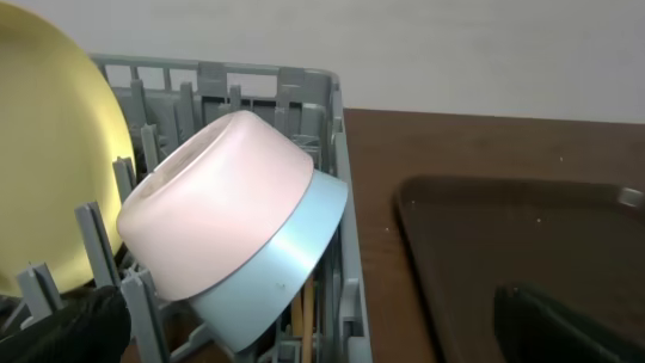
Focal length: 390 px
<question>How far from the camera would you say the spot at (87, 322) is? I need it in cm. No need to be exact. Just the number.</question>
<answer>8</answer>
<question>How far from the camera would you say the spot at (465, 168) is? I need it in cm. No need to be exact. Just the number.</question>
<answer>49</answer>
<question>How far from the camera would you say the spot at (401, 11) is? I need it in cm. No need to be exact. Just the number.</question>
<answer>54</answer>
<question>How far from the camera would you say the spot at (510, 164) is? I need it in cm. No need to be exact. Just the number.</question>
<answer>51</answer>
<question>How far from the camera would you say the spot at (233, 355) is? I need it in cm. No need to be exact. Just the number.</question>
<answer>24</answer>
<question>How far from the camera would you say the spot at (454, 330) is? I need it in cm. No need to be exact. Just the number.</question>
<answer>29</answer>
